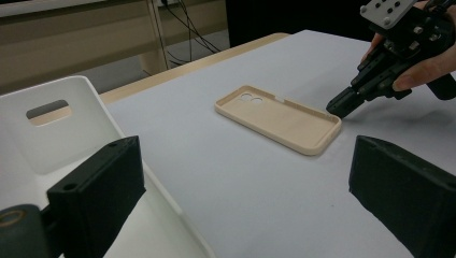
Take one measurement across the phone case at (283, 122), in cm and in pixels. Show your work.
True size ≈ 17.3 cm
Edges: (220, 100), (332, 139)
Size in pixels = √((332 - 220)² + (139 - 100)²) = 119 px
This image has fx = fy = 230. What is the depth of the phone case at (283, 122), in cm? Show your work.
Depth = focal length · true size / size in pixels = 230 · 17.3 / 119 = 33.4 cm
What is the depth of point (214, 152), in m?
0.283
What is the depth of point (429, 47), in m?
0.233
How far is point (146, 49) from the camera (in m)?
1.630
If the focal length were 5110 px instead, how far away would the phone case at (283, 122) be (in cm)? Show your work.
Depth = focal length · true size / size in pixels = 5110 · 17.3 / 119 = 742.9 cm
